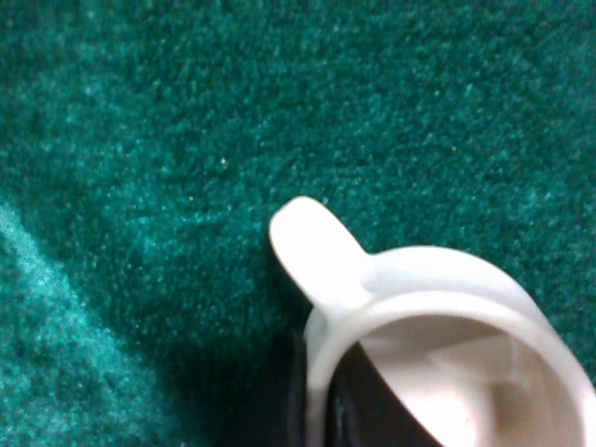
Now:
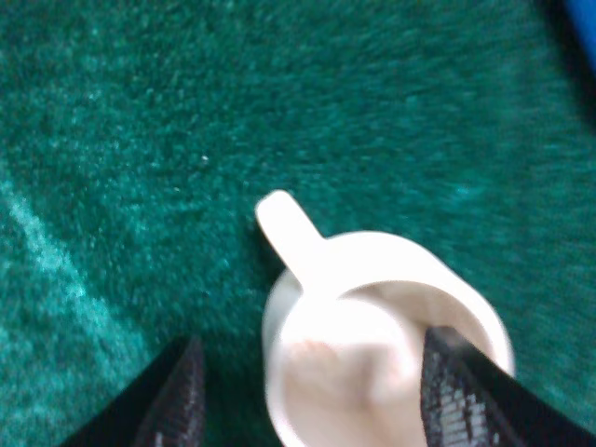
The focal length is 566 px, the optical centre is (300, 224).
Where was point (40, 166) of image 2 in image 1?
[30, 173]
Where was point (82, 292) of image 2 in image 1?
[83, 320]
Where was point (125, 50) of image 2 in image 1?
[126, 36]
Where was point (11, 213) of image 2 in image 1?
[0, 228]
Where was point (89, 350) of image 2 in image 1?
[95, 386]
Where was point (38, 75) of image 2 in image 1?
[26, 67]
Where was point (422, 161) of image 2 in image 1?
[482, 161]
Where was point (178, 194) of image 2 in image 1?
[193, 204]
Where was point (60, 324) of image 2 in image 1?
[61, 356]
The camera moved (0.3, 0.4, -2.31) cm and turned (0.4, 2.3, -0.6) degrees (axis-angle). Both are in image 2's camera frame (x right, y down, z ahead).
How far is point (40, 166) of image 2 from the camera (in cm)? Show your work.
Same point in image 1: (30, 173)
Lens distortion: small
With the camera's turn undone = (30, 173) rotated by (-0.4, -2.3, 0.6) degrees = (2, 173)
Disparity in x = 2 - 40 = -38 px
Pixels from centre = 2 - 300 = -298 px
Depth = (focal length * move right - pixels from centre * move ahead) / disparity = (566 * 0.3 - (-298) * (-2.31)) / (-38) = (169.8 - 688.38) / (-38) = -518.58 / (-38) = 13.6 cm
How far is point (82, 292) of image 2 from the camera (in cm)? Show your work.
Same point in image 1: (83, 320)
Lens distortion: small
With the camera's turn undone = (83, 320) rotated by (-0.4, -2.3, 0.6) degrees = (55, 323)
Disparity in y = 323 - 292 = 31 px
Pixels from centre = 323 - 224 = 99 px
Depth = (focal length * move down - pixels from centre * move ahead) / disparity = (566 * 0.4 - 99 * (-2.31)) / 31 = (226.4 - (-228.69)) / 31 = 455.09 / 31 = 14.7 cm
